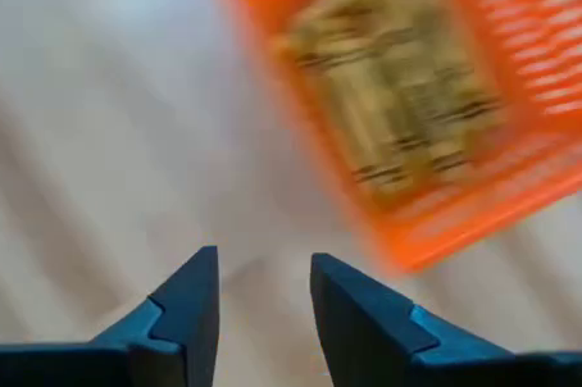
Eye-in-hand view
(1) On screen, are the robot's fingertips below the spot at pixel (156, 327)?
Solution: no
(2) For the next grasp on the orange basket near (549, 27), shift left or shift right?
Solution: right
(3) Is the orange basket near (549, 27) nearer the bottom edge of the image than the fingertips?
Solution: no
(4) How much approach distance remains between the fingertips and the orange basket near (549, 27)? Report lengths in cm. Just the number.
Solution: 8.6
